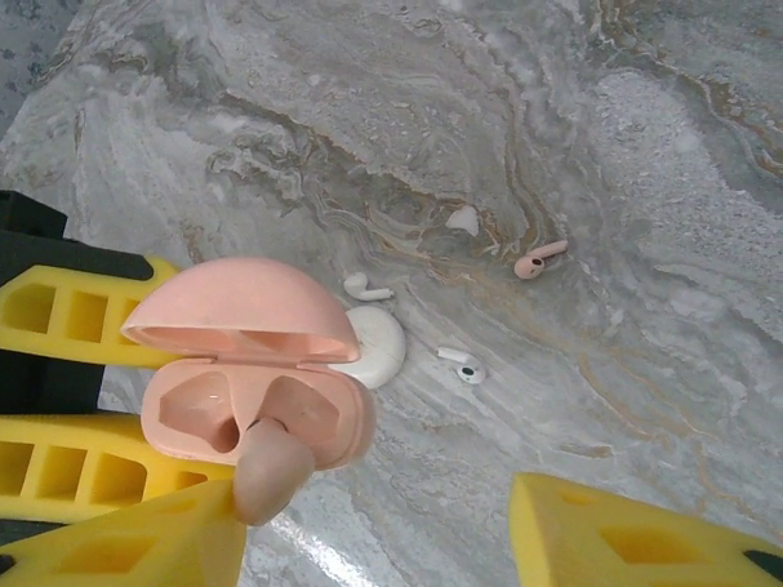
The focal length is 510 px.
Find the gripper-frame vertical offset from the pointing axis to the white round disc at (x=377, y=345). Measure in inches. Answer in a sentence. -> Go 3 in down.
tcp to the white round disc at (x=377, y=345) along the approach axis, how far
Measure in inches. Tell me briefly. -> Approx. 7 in.
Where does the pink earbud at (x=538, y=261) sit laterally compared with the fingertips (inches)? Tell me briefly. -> Estimate: 4 in to the right.
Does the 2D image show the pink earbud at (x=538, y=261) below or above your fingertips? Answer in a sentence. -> The pink earbud at (x=538, y=261) appears above the fingertips in the 2D image.
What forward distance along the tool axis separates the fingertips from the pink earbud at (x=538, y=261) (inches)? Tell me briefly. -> Roughly 8 in.
